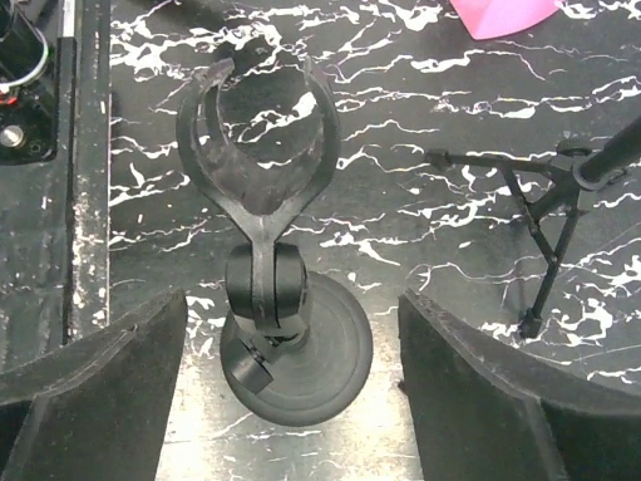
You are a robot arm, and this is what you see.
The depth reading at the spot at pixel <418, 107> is 43.6 centimetres.
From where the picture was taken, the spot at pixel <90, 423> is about 8.1 centimetres away.
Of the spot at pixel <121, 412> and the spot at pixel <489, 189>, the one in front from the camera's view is the spot at pixel <121, 412>.
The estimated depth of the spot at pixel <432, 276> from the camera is 39.7 centimetres.
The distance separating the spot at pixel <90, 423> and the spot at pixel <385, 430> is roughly 31.7 centimetres.
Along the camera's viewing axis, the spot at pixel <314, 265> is 39.7 centimetres out.
